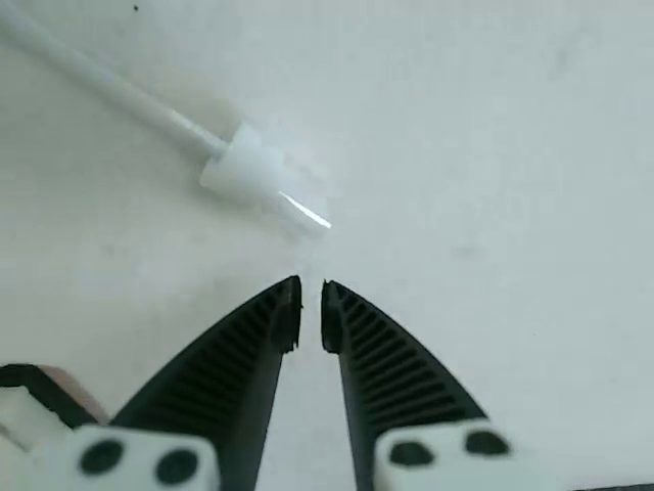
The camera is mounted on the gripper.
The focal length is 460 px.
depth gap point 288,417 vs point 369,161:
34 mm
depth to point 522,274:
181 mm
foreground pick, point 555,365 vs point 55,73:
point 55,73
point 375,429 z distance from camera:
85 mm
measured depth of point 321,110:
151 mm
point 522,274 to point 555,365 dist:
49 mm
